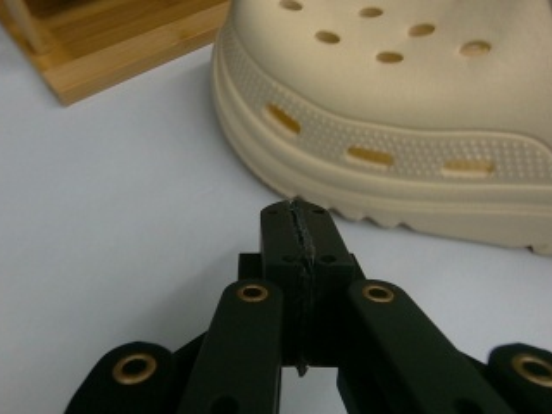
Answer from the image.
Need to know if point <475, 259> is further from the camera than point <354, 282>. Write 1 for yes and 0 for no.
1

What's the range from the camera to point <533, 304>? Don't use digits.
six inches

If I'm looking through this camera, how far away is point <169, 95>? Don't use digits.
eight inches

Estimate depth: point <316, 157>. Don't use digits.
six inches

